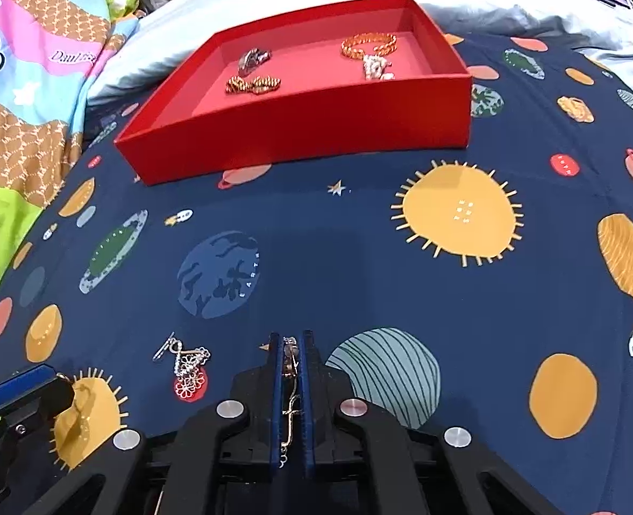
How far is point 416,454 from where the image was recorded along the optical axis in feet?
0.223

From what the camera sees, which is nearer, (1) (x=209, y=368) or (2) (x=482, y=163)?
(1) (x=209, y=368)

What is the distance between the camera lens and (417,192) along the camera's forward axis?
173mm

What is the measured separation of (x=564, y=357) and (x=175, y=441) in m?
0.145

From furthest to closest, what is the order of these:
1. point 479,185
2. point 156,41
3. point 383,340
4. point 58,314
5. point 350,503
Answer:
1. point 156,41
2. point 58,314
3. point 479,185
4. point 383,340
5. point 350,503

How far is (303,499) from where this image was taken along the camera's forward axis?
10.4cm

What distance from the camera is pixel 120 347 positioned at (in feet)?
0.529

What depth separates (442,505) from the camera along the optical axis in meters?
0.056

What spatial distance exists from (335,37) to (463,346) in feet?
1.179

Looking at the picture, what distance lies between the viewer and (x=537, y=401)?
0.336ft

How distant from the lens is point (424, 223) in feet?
0.530

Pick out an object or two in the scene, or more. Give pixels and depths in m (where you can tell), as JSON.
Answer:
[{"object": "red tray", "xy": [290, 137], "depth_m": 0.193}, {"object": "silver flower dangle earring", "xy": [291, 366]}]

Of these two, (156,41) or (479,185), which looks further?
(156,41)

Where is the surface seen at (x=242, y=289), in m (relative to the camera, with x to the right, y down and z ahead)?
(-0.037, 0.016, 0.165)

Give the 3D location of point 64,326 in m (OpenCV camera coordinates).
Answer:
(-0.174, 0.048, 0.180)

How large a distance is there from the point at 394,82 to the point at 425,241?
0.084 metres

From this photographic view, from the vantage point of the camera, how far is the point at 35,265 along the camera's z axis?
0.765 feet

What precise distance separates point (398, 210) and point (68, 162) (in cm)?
47.4
